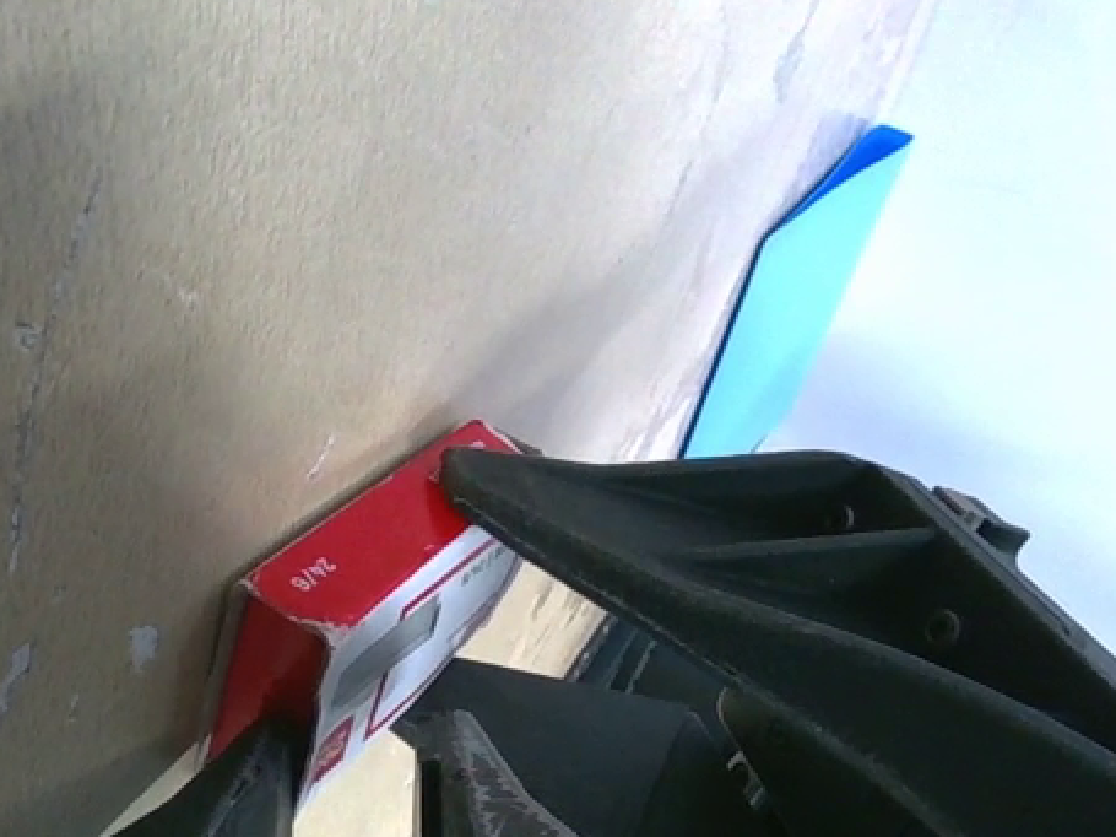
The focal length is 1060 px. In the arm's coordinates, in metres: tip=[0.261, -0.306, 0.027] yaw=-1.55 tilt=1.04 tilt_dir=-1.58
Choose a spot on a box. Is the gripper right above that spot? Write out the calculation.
Box: pixel (364, 602)
Spot straight below the gripper: (249, 675)
Gap right in the picture: about 0.010 m
Gap up in the picture: about 0.015 m
Picture right, in the arm's axes = (cos(yaw), sin(yaw)) = (cos(-1.55), sin(-1.55)) = (0.021, -1.000)
Picture up, in the arm's axes = (-sin(yaw), cos(yaw)) = (1.000, 0.021)
Move = gap right * picture right + gap up * picture up = 0.010 * (0.021, -1.000) + 0.015 * (1.000, 0.021) = (0.015, -0.010) m
Goal = tip + move = (0.261, -0.306) + (0.015, -0.010) = (0.276, -0.316) m
Distance to move = sqrt(0.015^2 + (-0.010)^2) = 0.018 m
Lined up (within 0.02 m)? 0.018 < 0.02, so yes
